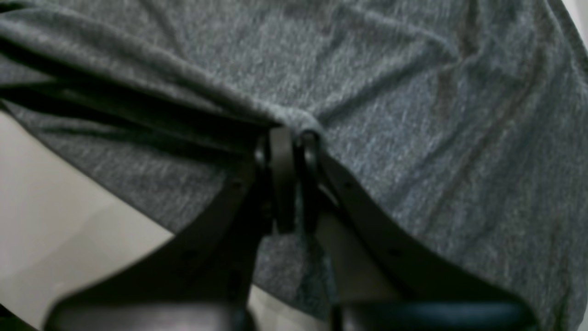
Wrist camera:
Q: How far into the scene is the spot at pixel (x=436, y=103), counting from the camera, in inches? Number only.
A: 7.3
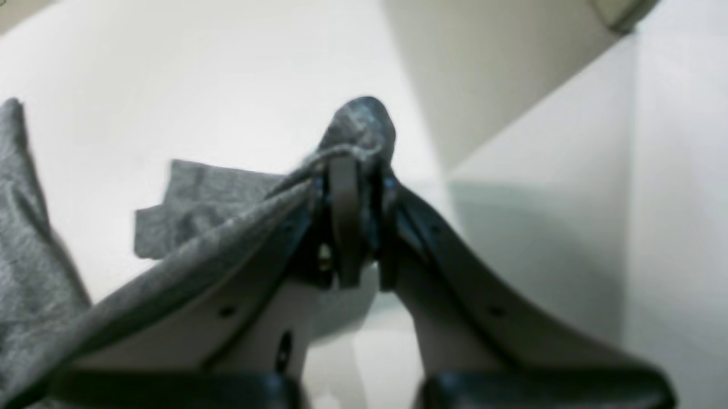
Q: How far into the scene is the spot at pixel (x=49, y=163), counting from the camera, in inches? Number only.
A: 8.7
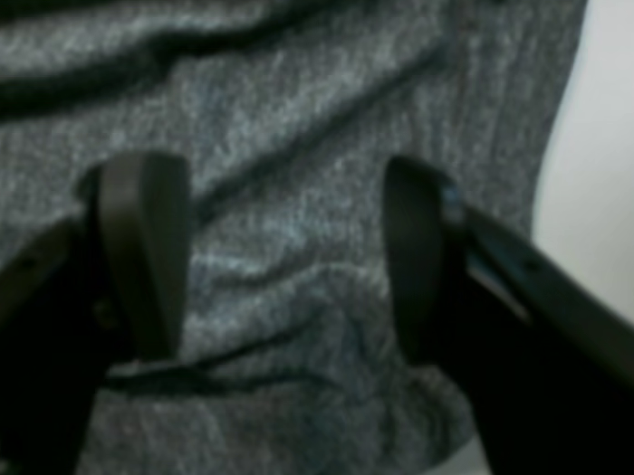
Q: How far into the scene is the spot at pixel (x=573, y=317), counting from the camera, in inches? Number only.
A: 2.6
